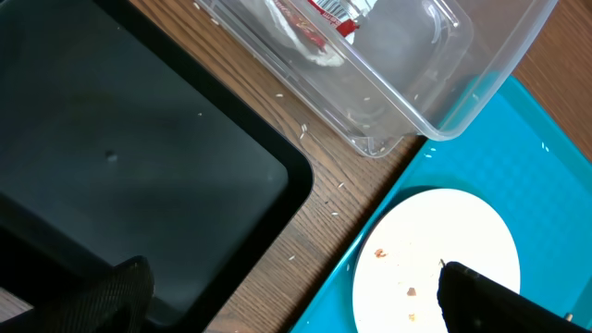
Question: Suppose a robot must pull the black tray @ (151,172), not push it, so it ends up further off-centre in the image. Which side of the black tray @ (151,172) should the gripper hold, right or left?
Answer: Left.

Question: If this photo were printed and then turned round through a full circle, which side would the white plate @ (442,226) be on, right or left?
Answer: Right.

